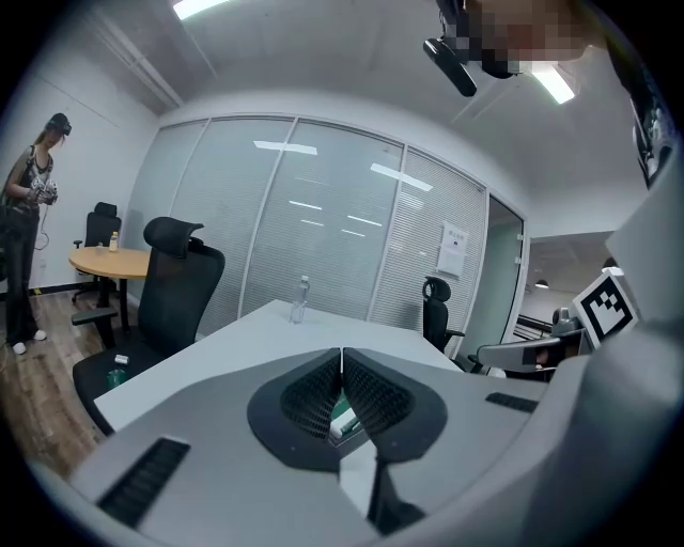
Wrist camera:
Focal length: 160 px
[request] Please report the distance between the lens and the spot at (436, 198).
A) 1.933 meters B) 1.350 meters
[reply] B
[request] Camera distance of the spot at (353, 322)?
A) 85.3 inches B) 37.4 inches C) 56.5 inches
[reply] B
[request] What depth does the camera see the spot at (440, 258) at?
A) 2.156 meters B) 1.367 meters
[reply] B
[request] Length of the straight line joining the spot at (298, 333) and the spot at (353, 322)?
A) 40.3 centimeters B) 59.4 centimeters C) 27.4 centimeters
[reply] A
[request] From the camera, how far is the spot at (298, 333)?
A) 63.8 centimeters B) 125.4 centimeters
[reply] A
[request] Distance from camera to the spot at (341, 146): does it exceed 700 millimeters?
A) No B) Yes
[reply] B
